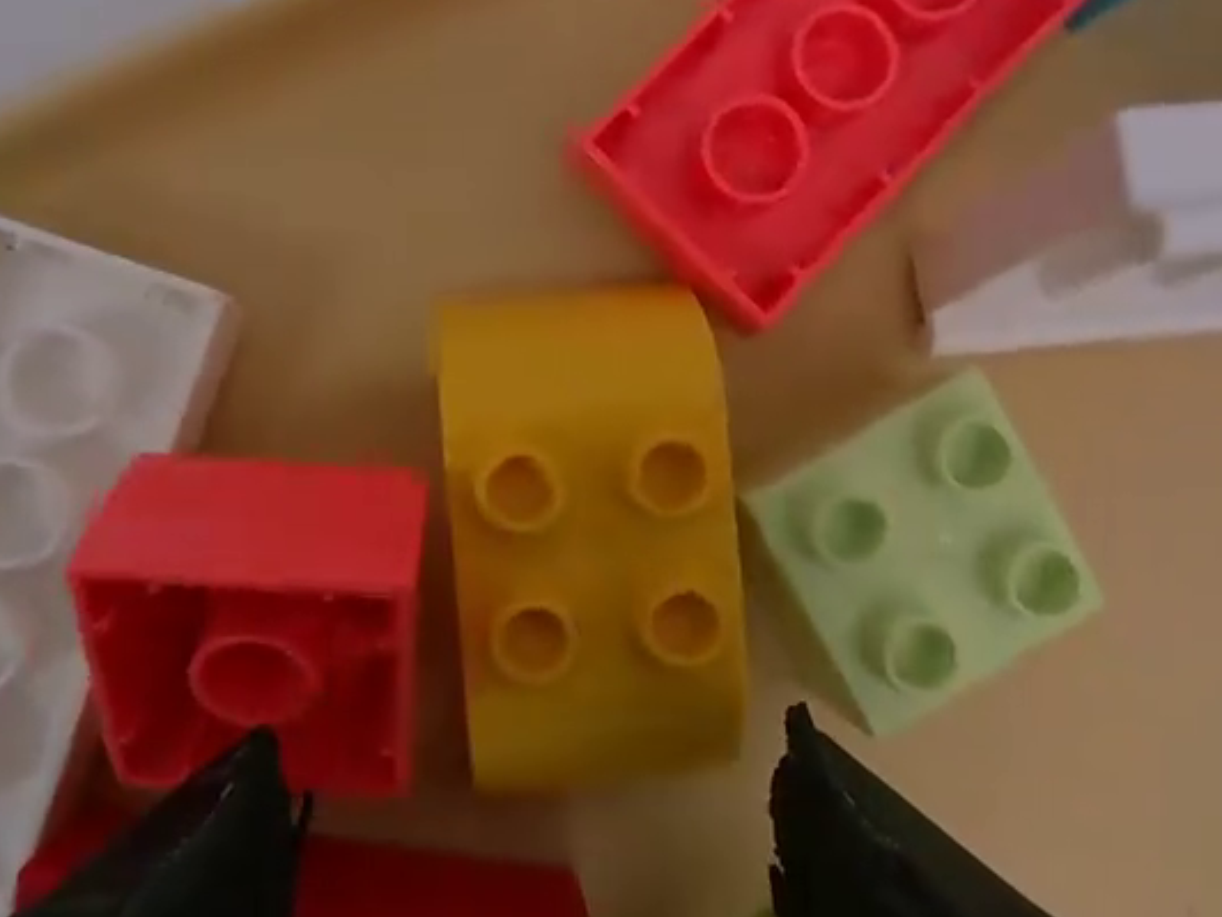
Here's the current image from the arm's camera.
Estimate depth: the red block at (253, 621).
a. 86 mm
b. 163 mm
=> a. 86 mm
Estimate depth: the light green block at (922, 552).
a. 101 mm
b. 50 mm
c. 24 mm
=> a. 101 mm
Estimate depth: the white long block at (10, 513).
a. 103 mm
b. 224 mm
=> a. 103 mm
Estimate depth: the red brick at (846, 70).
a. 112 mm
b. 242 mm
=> a. 112 mm
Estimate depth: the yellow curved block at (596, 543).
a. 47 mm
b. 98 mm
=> b. 98 mm
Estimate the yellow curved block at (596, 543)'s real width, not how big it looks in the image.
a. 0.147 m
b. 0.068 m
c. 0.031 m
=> c. 0.031 m
